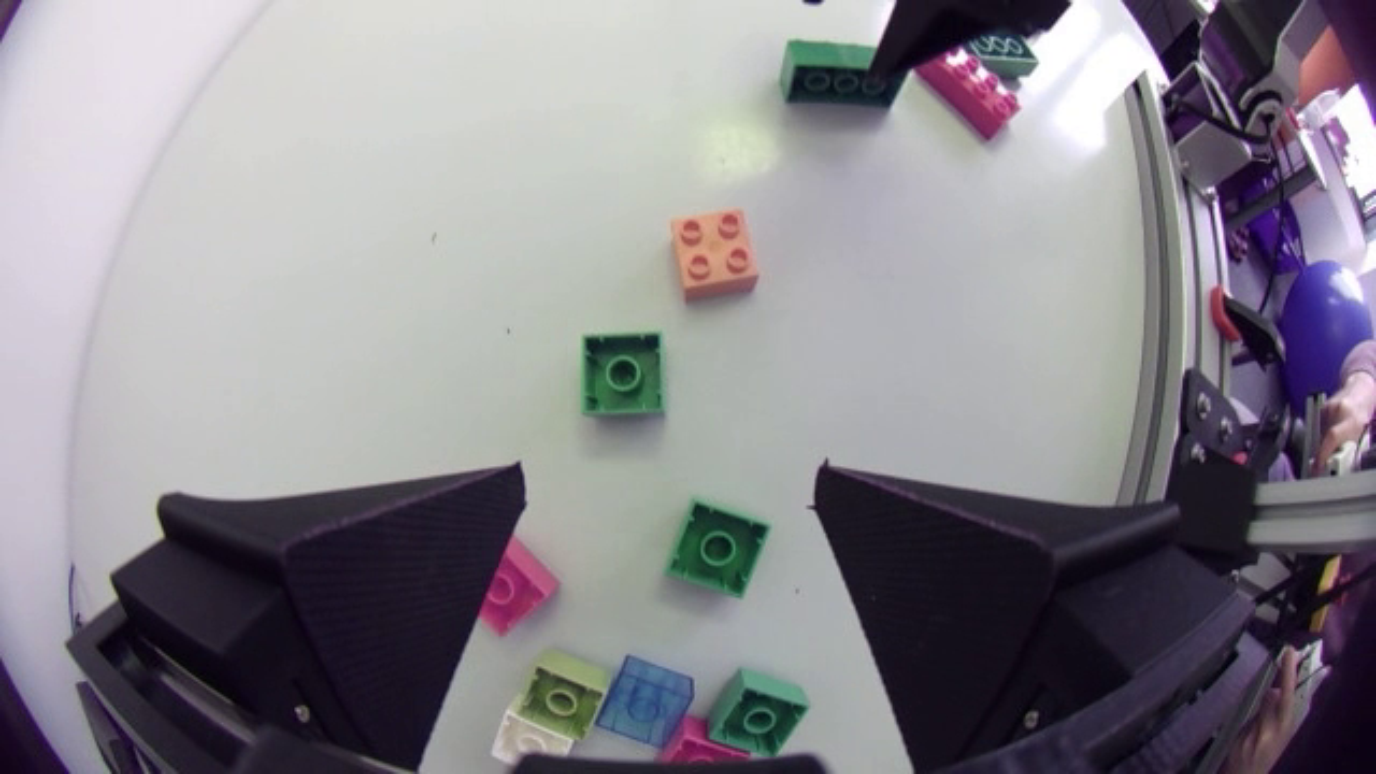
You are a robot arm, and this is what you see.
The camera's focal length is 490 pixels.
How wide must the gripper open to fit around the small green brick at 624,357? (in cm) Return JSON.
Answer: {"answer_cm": 3.0}
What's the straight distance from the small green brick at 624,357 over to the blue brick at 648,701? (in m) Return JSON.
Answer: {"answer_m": 0.144}
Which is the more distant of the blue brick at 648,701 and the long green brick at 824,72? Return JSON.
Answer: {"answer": "long green brick"}
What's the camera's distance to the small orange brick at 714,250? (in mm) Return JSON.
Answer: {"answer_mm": 195}
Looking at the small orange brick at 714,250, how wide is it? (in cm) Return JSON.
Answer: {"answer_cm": 3.0}
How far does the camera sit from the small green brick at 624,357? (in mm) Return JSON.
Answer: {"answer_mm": 185}
